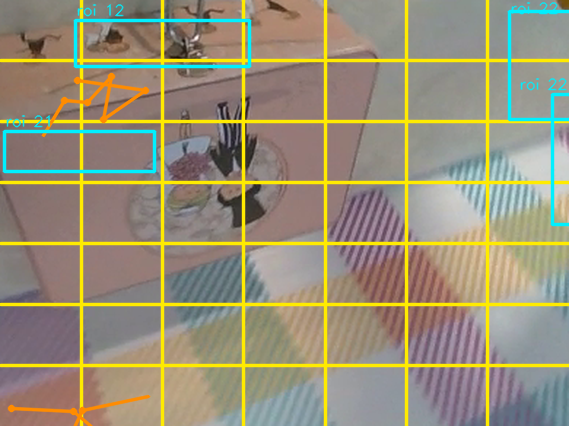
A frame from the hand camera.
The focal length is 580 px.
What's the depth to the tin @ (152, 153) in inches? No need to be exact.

14

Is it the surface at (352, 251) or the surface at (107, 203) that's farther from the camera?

surface at (352, 251)

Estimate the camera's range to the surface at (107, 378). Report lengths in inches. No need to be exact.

20

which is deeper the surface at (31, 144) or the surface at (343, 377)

surface at (343, 377)

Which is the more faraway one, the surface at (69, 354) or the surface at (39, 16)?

surface at (69, 354)

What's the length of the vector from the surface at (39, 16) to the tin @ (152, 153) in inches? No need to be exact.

4

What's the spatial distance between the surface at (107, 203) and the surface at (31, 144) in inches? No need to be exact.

3

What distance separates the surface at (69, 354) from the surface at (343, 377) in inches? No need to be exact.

10

